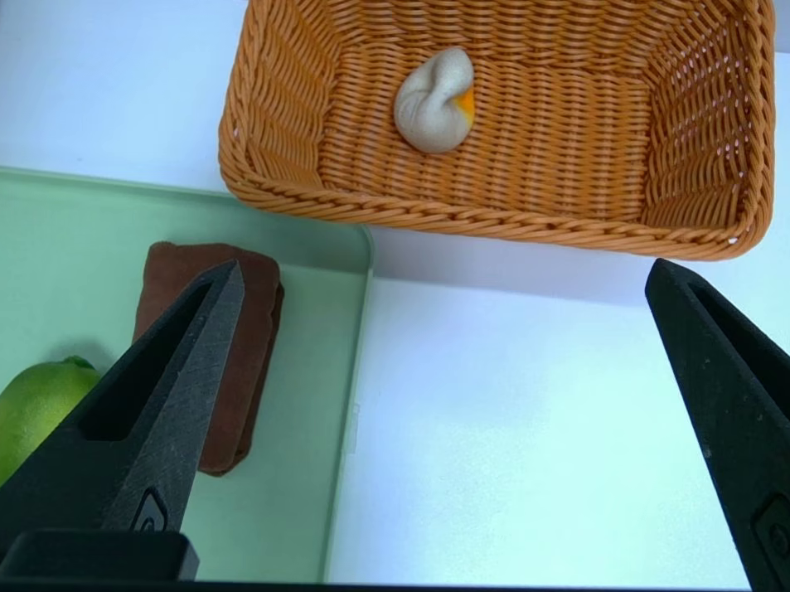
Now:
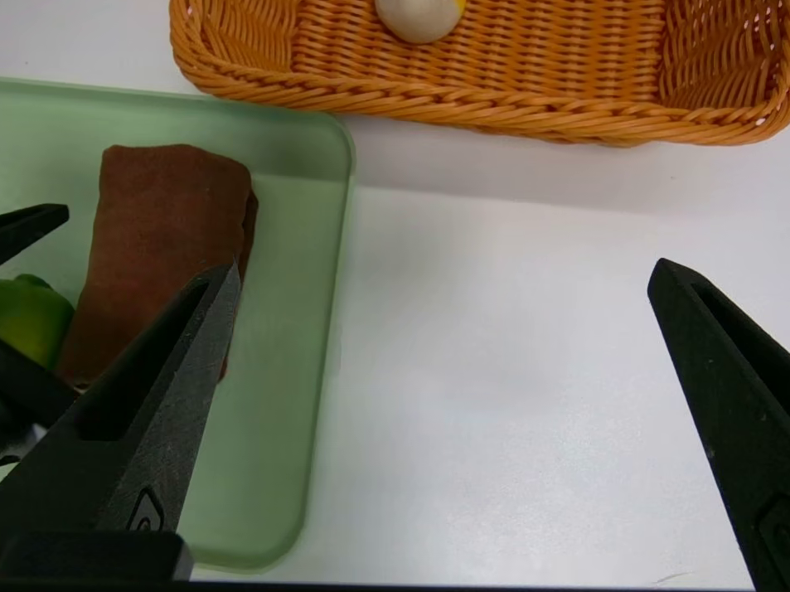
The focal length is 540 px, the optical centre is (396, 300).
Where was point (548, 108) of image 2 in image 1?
[548, 226]
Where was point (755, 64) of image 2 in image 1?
[727, 187]
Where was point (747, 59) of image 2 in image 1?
[720, 181]
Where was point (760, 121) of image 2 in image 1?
[733, 240]
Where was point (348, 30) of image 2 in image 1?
[369, 138]
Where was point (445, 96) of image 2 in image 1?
[459, 214]
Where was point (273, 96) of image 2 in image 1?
[308, 210]
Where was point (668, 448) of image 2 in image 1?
[660, 527]
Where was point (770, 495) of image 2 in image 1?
on the gripper
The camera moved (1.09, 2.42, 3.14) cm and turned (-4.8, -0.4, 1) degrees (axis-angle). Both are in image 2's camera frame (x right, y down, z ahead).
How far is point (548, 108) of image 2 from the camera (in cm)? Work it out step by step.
In image 1: (548, 226)
Lens distortion: small
Corrected for the turn = (548, 226) rotated by (4.8, 0.4, -1) degrees = (553, 176)
Parallax in y = 176 - 108 = 68 px
Pixels from centre = 176 - 300 = -124 px
Depth = (focal length * move down - pixels from centre * move ahead) / parallax = (540 * 2.42 - (-124) * 3.14) / 68 = (1306.8 - (-389.36)) / 68 = 1696.16 / 68 = 24.9 cm
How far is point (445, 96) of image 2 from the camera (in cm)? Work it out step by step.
In image 1: (459, 214)
Lens distortion: small
Corrected for the turn = (459, 214) rotated by (4.8, 0.4, -1) degrees = (462, 166)
Parallax in y = 166 - 96 = 70 px
Pixels from centre = 166 - 300 = -134 px
Depth = (focal length * move down - pixels from centre * move ahead) / parallax = (540 * 2.42 - (-134) * 3.14) / 70 = (1306.8 - (-420.76)) / 70 = 1727.56 / 70 = 24.7 cm
